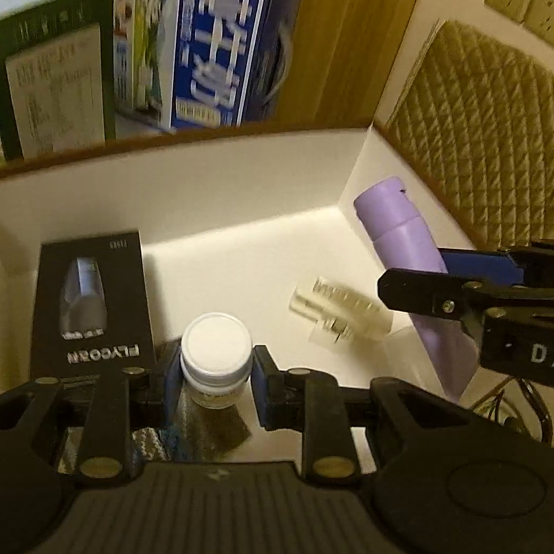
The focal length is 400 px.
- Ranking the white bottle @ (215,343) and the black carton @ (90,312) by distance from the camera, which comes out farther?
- the black carton
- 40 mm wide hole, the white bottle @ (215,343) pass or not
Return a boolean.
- true
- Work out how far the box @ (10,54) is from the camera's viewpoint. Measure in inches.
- 9.1 in
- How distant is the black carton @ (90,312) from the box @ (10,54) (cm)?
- 19.4 cm
